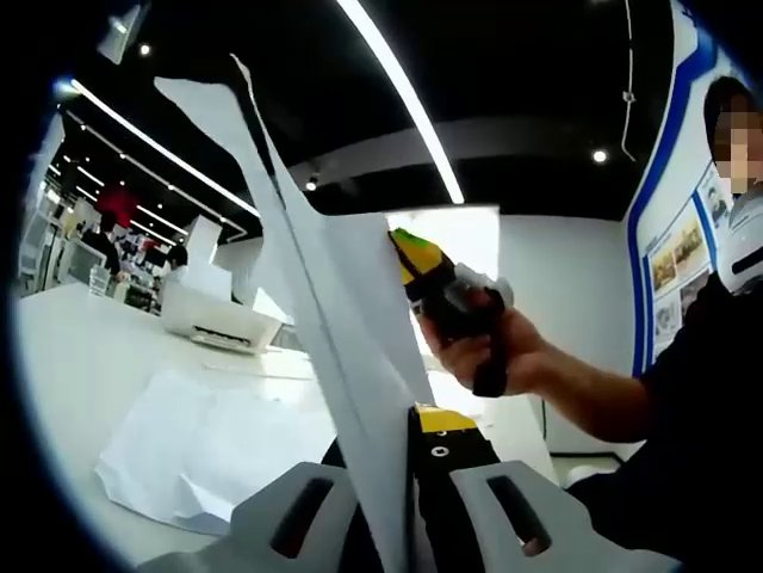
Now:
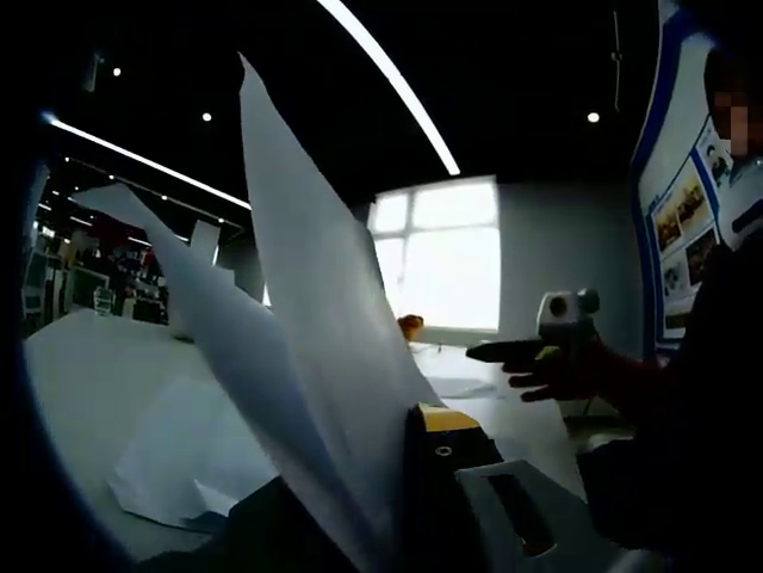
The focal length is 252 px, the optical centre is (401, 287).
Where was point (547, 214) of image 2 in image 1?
[547, 247]
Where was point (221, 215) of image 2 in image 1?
[223, 214]
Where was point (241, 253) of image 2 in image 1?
[238, 256]
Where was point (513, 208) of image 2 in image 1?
[513, 239]
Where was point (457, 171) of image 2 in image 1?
[461, 200]
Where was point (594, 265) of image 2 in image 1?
[589, 301]
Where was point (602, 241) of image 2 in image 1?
[599, 277]
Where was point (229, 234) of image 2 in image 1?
[229, 235]
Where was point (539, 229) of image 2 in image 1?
[537, 262]
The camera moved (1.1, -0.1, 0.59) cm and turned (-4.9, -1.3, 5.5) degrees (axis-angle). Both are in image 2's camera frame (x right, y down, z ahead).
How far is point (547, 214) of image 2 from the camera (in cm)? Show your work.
In image 1: (547, 247)
Lens distortion: too large to triangulate
Depth by eye: about 230.6 cm
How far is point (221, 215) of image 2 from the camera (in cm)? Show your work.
In image 1: (223, 214)
Lens distortion: too large to triangulate
Depth by eye: about 404.2 cm
